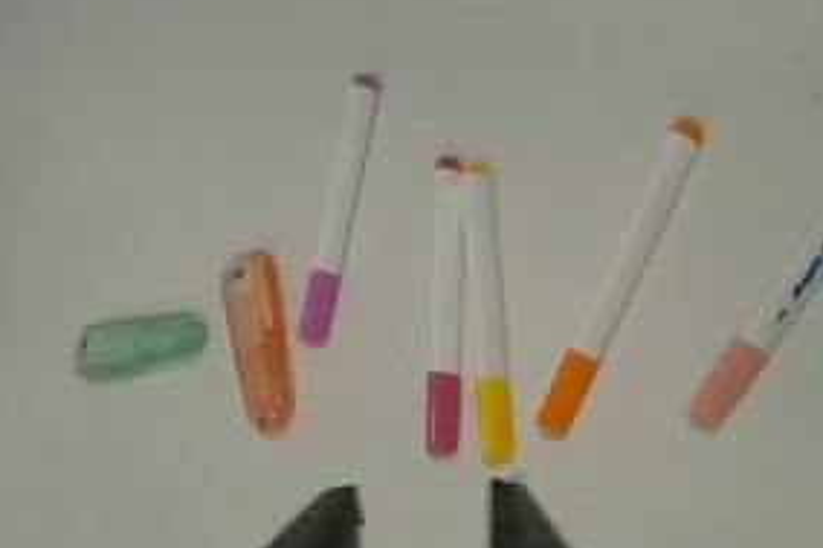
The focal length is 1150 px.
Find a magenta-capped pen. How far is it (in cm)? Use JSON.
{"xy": [363, 94], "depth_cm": 51.1}
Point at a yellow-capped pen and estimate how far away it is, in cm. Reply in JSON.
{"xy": [488, 317], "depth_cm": 44.3}
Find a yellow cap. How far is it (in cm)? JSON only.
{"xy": [494, 389], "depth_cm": 43.3}
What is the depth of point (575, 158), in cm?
43.8
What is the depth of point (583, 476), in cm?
40.4
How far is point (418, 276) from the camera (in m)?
0.470
